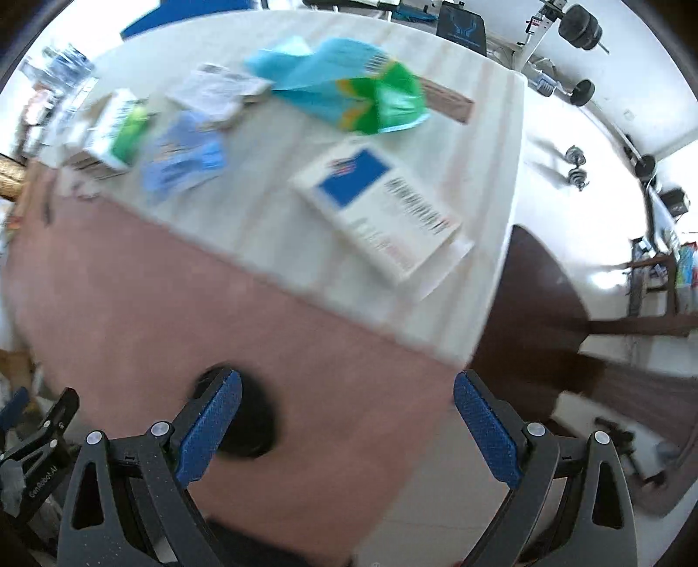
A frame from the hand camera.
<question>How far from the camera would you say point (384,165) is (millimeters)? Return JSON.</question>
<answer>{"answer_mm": 217}</answer>
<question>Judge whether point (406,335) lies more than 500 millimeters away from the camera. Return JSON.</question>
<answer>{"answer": false}</answer>
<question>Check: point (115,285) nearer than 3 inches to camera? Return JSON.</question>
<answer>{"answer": false}</answer>
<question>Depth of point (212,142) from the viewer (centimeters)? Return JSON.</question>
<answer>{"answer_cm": 20.7}</answer>
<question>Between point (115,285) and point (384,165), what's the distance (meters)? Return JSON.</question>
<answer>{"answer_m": 0.299}</answer>
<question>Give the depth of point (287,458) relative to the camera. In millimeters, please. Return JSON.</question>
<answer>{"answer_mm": 208}</answer>
